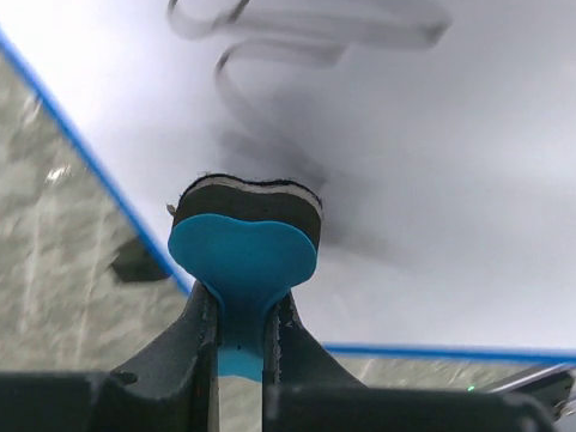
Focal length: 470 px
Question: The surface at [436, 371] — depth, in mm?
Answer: Approximately 386 millimetres.

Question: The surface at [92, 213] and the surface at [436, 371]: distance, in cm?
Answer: It comes to 30.1 centimetres.

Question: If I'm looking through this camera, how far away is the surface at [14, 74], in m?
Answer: 0.186 metres or so.

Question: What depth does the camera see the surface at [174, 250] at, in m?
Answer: Somewhere near 0.115 metres.

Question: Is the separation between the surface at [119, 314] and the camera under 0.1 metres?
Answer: No

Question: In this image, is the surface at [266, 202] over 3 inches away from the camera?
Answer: Yes

